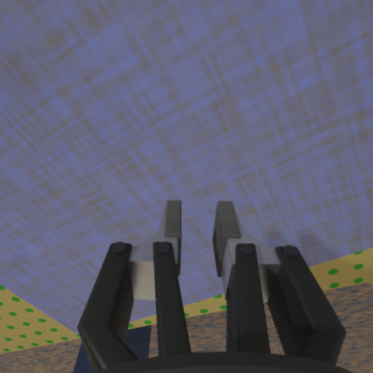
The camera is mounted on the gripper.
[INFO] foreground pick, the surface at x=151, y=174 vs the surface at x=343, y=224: the surface at x=151, y=174
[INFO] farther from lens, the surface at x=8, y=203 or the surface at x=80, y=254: the surface at x=80, y=254
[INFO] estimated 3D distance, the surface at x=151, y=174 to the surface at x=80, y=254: 94mm
